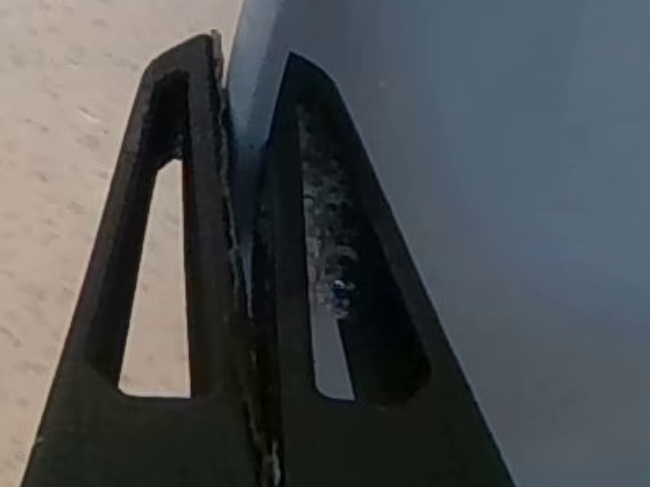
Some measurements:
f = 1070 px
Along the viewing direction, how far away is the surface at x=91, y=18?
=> 0.310 metres
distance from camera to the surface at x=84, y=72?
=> 0.306 metres
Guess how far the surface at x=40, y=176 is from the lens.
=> 0.301 metres
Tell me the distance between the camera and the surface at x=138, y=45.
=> 0.305 metres
